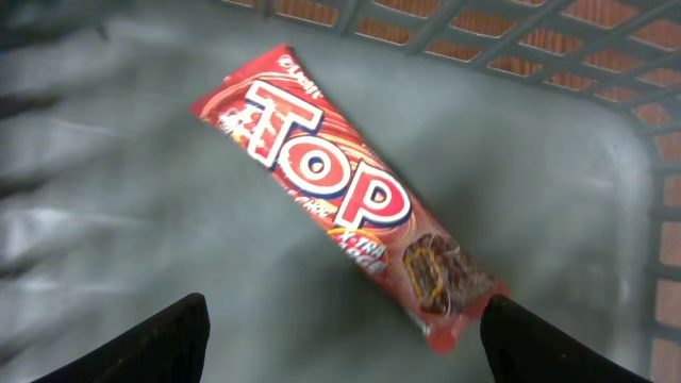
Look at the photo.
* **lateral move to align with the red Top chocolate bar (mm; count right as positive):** -32
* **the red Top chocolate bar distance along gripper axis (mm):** 83
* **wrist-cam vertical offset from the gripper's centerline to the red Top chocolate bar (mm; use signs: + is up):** +39
